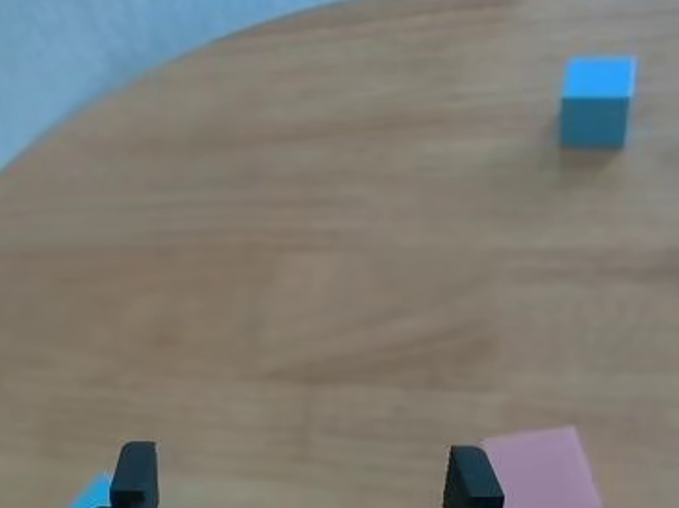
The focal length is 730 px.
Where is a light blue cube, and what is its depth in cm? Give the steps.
Pixel: (596, 93)
Opposite edges: (592, 147), (600, 59)
Span in the image = sqrt((600 - 592)**2 + (147 - 59)**2) = 88 px
Physical span ~ 4.2 cm
Distance from the camera = focal length * physical span / span in the image = 730 * 4.2 / 88 = 34.8 cm
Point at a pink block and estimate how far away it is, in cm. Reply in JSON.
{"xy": [544, 469], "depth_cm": 23.2}
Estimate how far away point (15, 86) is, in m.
0.474
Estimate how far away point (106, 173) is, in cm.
45.2
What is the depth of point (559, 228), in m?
0.329
